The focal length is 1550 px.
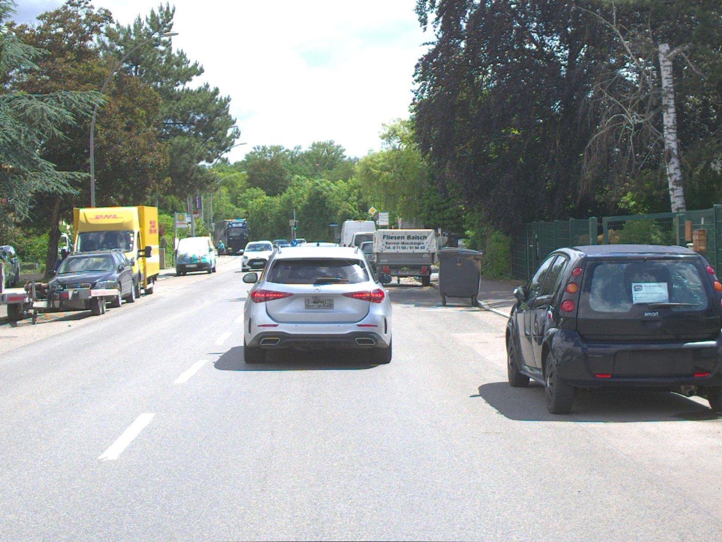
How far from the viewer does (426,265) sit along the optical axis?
161 ft

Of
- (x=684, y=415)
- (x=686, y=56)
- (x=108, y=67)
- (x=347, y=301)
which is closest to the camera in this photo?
(x=684, y=415)

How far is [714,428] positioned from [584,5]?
2814 centimetres

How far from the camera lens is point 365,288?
17.7 meters

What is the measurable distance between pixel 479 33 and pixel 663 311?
33171 mm

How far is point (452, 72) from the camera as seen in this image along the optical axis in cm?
4253

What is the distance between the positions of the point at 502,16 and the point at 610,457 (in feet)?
101

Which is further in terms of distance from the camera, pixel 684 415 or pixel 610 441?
pixel 684 415

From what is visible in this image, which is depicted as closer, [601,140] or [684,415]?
[684,415]

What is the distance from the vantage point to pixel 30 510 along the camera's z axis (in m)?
8.68

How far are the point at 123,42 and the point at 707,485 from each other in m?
61.0

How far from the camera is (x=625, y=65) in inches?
1633

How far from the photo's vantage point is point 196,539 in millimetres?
7816

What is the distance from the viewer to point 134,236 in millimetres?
46942

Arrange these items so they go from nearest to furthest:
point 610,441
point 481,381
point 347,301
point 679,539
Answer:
point 679,539 < point 610,441 < point 481,381 < point 347,301

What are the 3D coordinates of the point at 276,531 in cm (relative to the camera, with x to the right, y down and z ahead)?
(-44, 134, 802)

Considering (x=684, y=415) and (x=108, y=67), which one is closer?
(x=684, y=415)

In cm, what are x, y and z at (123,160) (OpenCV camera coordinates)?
(-991, -460, 6454)

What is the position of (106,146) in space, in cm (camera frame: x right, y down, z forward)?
(-1009, -491, 6109)

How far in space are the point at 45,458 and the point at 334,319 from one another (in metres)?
7.08

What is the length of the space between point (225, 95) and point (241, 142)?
246 centimetres

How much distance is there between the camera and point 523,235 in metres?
45.4

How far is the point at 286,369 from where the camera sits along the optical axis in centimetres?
1824
